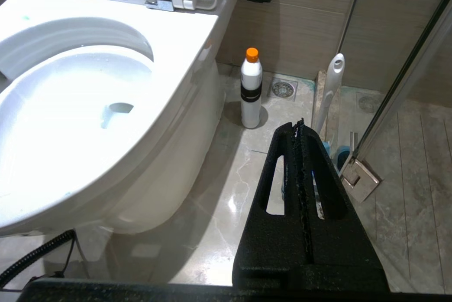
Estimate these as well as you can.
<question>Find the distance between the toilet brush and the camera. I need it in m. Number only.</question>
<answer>0.487</answer>
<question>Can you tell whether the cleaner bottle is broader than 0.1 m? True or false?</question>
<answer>False</answer>
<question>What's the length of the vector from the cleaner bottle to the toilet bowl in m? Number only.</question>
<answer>0.386</answer>
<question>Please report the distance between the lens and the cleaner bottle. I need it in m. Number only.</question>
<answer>0.790</answer>
